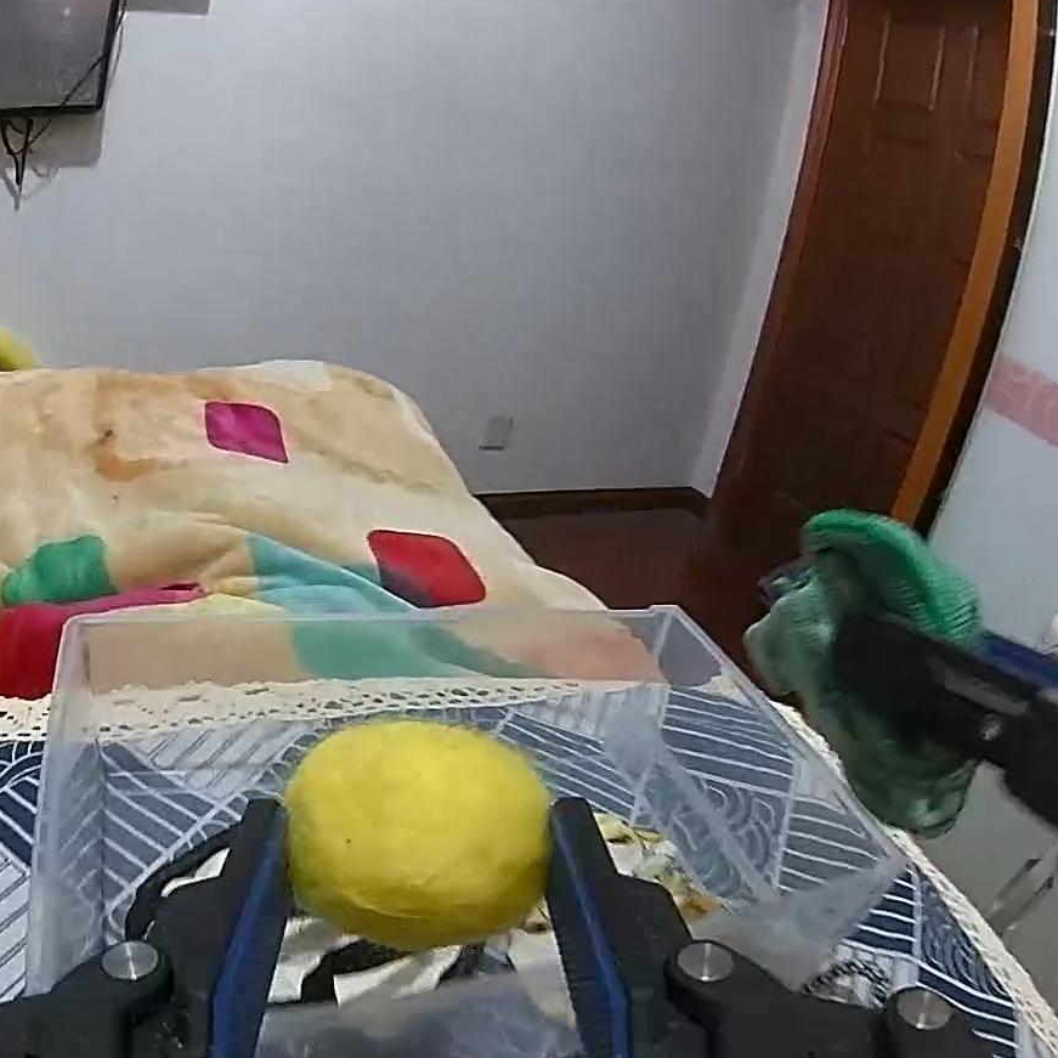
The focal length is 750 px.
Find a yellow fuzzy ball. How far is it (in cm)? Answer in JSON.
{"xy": [417, 831], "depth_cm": 10.3}
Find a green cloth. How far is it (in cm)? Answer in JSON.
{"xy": [922, 584], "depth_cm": 12.1}
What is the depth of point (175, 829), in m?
0.26
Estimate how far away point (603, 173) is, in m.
1.58
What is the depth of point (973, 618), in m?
0.13
